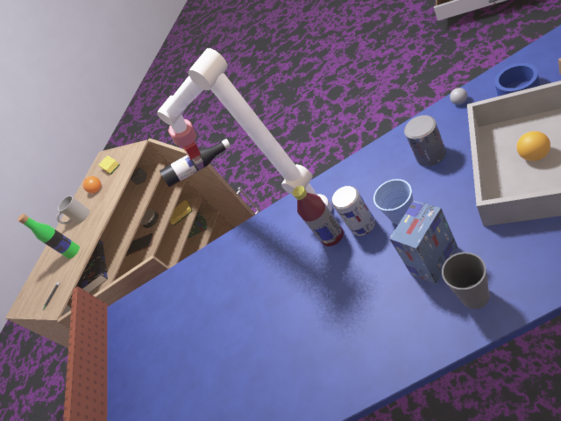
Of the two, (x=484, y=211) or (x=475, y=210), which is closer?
(x=484, y=211)

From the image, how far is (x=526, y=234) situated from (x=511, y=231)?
28mm

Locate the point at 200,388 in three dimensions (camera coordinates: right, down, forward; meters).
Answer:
(-0.189, 0.421, 1.117)

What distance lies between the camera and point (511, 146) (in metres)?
1.082

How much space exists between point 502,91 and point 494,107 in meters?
0.064

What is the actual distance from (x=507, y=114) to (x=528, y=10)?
155.1cm

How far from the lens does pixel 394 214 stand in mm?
1064

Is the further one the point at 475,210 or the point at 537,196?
the point at 475,210

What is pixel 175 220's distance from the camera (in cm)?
220.9

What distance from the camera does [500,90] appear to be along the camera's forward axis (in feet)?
3.749

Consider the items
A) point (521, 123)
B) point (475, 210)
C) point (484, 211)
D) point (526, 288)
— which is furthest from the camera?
point (521, 123)

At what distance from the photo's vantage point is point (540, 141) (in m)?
0.986

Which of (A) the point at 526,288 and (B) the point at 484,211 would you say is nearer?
(A) the point at 526,288

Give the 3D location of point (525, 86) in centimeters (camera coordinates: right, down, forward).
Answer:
(57.2, -28.9, 110.5)

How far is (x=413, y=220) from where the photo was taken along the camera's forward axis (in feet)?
3.025

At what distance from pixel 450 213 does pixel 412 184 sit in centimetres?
13.4

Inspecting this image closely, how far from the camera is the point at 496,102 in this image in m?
1.092

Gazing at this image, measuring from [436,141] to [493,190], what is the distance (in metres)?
0.172

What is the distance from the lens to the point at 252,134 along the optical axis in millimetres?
1035

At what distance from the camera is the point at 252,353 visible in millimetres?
1102

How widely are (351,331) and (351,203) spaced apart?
0.278 meters

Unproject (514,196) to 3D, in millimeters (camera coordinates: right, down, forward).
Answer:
(457, -27, 926)

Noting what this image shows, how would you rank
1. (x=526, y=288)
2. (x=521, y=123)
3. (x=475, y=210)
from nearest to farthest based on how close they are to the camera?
(x=526, y=288), (x=475, y=210), (x=521, y=123)
